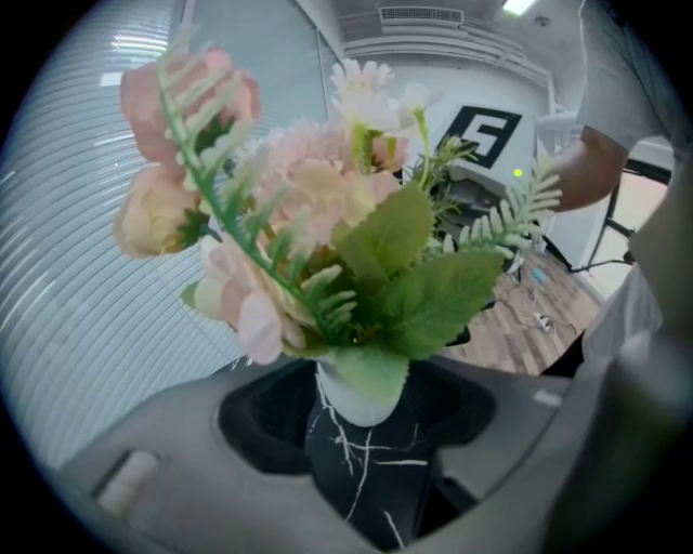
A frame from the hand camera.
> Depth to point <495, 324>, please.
1.130 meters
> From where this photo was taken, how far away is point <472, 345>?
1.050 meters
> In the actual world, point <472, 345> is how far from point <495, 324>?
0.345 meters
